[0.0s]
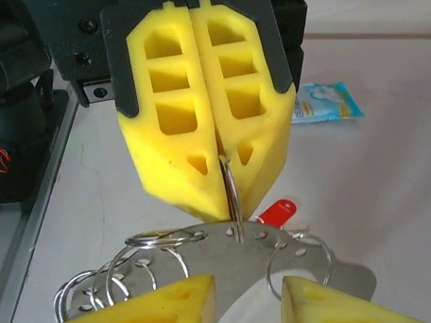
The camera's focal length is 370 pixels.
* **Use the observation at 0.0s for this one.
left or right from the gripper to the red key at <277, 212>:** Right.
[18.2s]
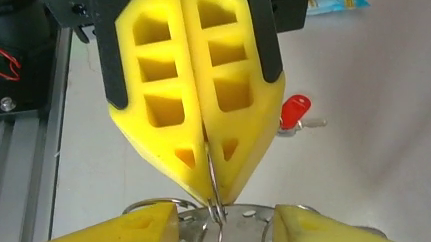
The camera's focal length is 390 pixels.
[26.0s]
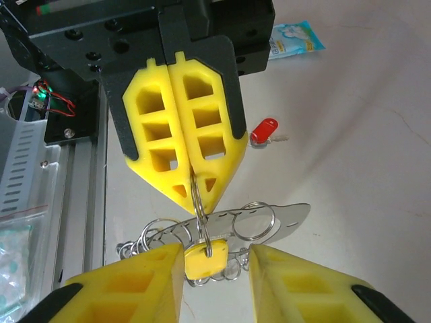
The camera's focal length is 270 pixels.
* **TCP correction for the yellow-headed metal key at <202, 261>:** Left by 0.6 cm; down by 1.5 cm.
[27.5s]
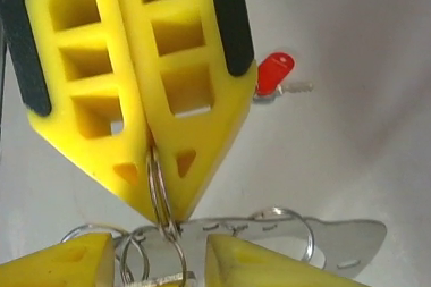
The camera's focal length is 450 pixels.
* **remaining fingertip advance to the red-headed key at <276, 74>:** 25.2 cm.
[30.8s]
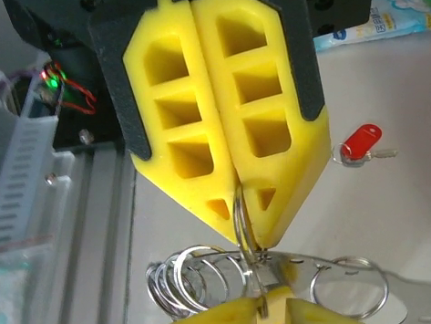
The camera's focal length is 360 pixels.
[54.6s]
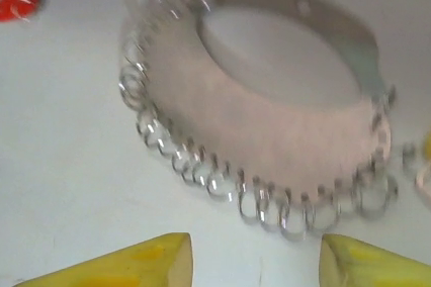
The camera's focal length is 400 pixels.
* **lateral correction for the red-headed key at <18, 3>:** Left by 19.2 cm.
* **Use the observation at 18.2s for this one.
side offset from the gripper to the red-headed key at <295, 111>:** Right by 6.6 cm.
